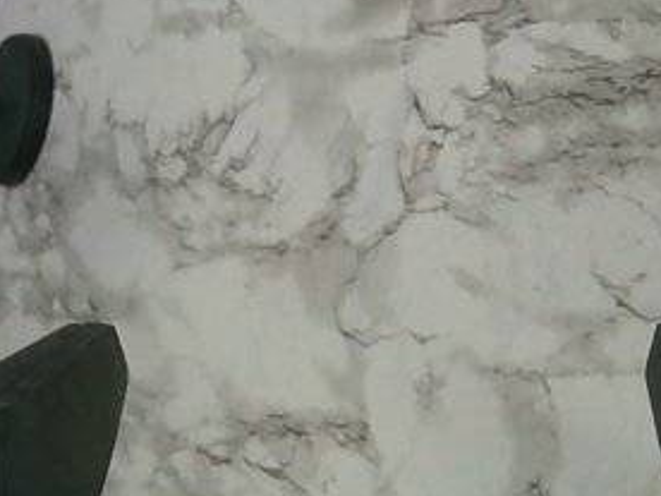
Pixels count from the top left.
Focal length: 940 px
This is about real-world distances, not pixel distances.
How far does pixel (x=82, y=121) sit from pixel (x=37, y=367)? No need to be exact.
511 mm

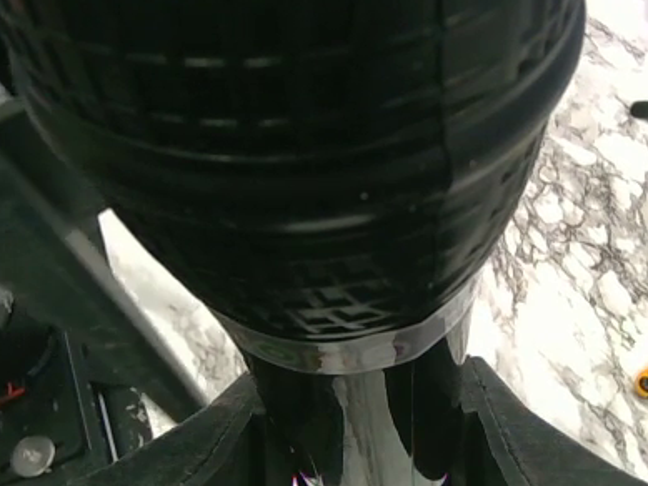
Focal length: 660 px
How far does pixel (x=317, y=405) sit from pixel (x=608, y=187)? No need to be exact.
520 mm

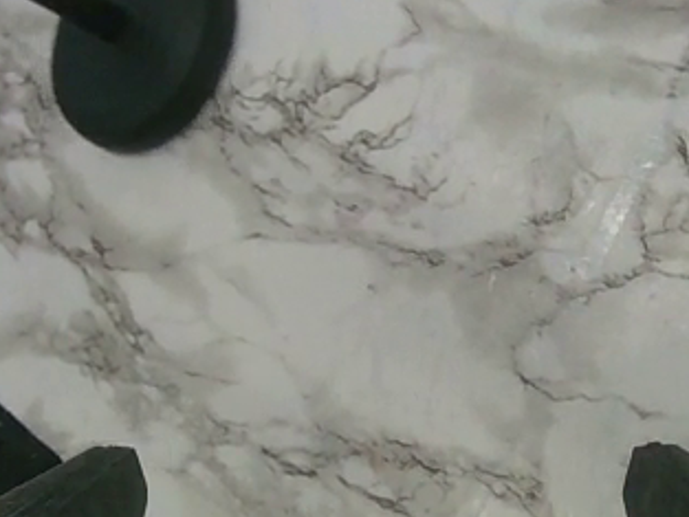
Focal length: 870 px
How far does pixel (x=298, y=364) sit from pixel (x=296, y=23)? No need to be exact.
151 mm

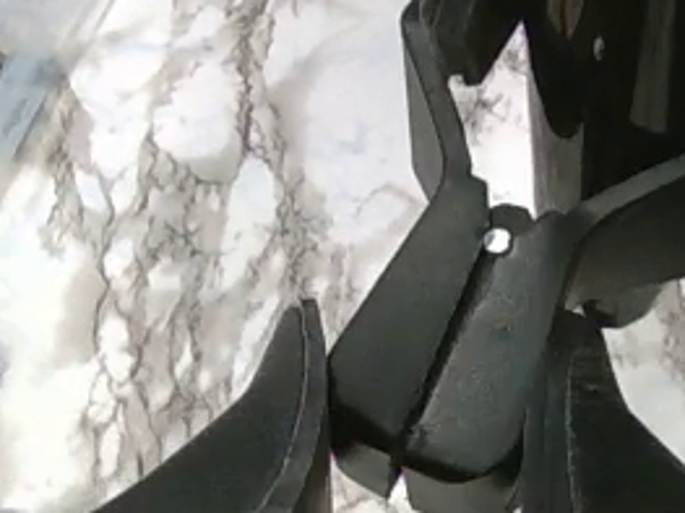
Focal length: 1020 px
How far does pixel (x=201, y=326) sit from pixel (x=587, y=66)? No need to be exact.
374 mm

